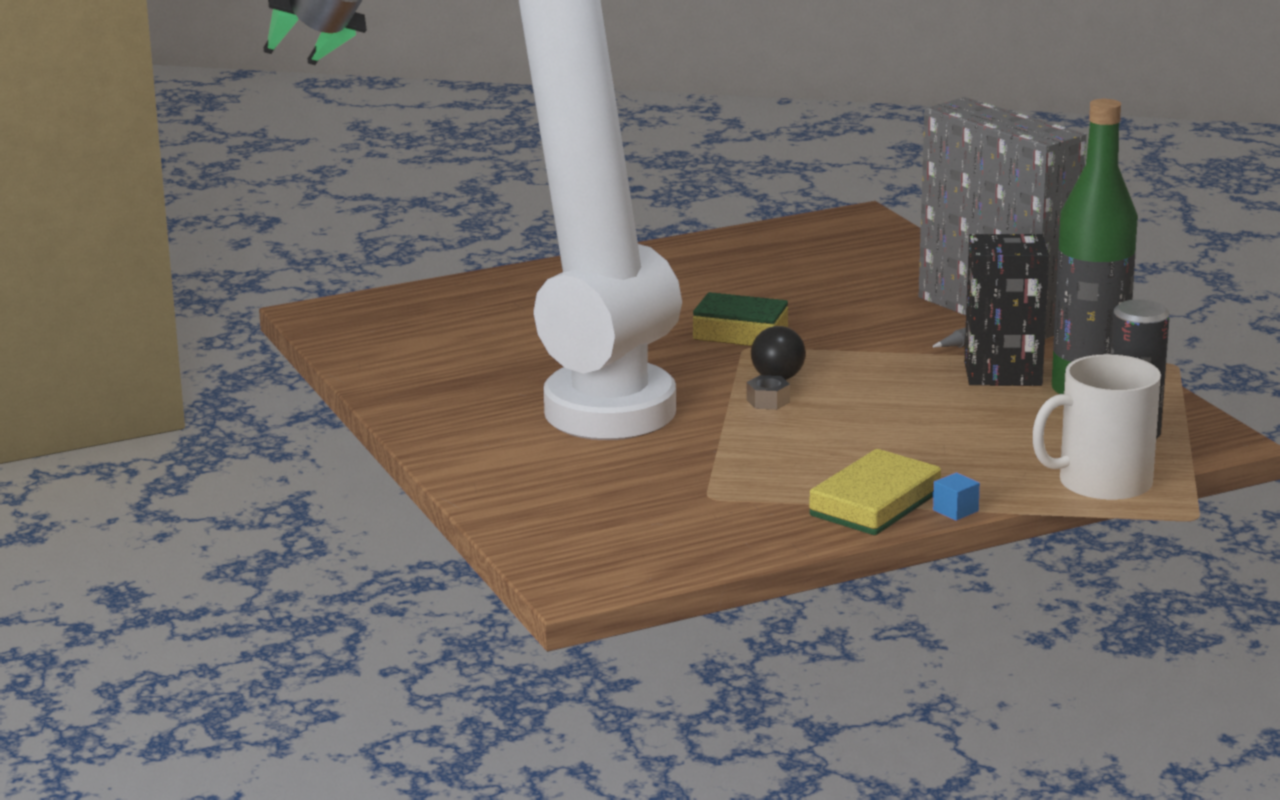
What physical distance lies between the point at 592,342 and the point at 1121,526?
178.3 centimetres

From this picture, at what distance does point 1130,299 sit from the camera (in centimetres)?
266.2

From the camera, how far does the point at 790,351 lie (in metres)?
2.712

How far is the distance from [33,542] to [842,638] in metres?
1.283

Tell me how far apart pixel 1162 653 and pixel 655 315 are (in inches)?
57.26

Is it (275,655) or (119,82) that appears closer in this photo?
(275,655)

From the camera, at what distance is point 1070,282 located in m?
2.648

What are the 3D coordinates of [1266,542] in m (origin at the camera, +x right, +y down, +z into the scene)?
(0.963, 0.219, 4.100)

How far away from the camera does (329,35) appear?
2.758m

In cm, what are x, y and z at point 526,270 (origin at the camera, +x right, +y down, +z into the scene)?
(-13.0, -14.8, 304.7)

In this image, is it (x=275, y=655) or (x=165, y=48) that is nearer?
(x=275, y=655)

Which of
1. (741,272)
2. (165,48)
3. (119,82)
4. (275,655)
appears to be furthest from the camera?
(165,48)

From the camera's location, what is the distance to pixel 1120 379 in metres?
2.519

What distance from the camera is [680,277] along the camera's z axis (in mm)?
3020

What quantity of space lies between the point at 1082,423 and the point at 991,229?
426 mm

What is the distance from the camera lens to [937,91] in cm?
612.8

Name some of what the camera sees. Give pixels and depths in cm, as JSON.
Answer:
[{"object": "box", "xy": [1006, 309], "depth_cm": 269.1}, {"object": "nut", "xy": [768, 392], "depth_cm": 267.2}]

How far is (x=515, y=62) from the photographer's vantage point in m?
6.325
